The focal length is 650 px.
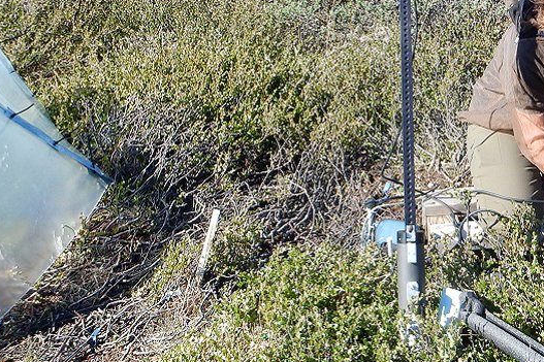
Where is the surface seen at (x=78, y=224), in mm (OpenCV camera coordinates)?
(-915, 202, 3301)

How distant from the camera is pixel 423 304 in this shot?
7.21 feet

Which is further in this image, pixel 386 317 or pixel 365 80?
pixel 365 80

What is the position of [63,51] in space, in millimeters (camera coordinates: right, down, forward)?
(-1527, -970, 5004)

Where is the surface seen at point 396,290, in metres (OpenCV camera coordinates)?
(0.48, 0.42, 2.48)

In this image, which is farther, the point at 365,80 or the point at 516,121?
the point at 365,80

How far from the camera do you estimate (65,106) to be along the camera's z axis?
3915 mm

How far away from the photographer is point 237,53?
4264mm

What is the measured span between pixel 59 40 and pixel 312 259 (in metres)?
3.30

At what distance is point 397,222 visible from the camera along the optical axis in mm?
2922

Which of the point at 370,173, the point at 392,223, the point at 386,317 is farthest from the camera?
the point at 370,173

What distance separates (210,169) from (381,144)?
98 centimetres

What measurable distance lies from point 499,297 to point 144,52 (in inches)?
124

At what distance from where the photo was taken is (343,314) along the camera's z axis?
7.75 ft

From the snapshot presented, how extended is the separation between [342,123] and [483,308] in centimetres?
191

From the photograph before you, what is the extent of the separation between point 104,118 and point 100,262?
0.89 metres

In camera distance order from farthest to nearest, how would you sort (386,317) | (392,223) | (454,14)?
(454,14) > (392,223) > (386,317)

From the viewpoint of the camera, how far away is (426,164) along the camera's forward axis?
11.8 ft

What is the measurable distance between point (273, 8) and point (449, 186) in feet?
8.25

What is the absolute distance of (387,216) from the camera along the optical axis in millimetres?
3331

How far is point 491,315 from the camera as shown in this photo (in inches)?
78.4

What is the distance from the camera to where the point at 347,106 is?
152 inches

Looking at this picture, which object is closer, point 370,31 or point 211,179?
point 211,179
